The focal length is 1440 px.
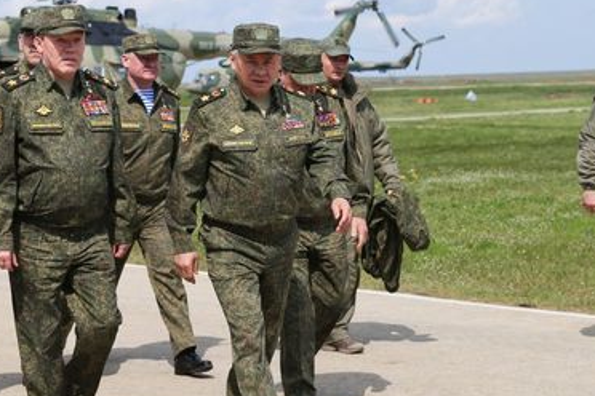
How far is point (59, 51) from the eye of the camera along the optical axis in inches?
239

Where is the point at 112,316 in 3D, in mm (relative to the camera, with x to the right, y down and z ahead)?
(-801, 517, 6229)

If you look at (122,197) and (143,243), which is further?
(143,243)

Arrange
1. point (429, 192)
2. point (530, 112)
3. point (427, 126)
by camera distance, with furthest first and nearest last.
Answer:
point (530, 112) → point (427, 126) → point (429, 192)

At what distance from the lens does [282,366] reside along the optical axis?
7180mm

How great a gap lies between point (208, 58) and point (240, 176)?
3673 centimetres

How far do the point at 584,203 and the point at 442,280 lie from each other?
3.37m

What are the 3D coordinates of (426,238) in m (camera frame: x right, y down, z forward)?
(0.81, 0.26, 9.08)

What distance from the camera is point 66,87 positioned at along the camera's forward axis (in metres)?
6.15

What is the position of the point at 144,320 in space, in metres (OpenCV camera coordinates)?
(-1.10, 0.88, 10.38)

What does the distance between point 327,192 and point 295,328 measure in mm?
831

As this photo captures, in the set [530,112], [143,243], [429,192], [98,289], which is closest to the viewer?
[98,289]

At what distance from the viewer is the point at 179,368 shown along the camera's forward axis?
8444 mm

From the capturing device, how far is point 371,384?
8.02 m

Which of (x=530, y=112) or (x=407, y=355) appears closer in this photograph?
(x=407, y=355)

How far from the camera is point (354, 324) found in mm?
10131

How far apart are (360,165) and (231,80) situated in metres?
2.28

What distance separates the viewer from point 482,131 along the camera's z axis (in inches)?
1637

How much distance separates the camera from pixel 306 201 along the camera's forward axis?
7250 mm

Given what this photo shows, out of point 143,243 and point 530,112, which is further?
point 530,112

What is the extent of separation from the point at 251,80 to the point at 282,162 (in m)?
0.38

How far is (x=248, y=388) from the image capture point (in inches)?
240

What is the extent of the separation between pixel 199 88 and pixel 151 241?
54.5m
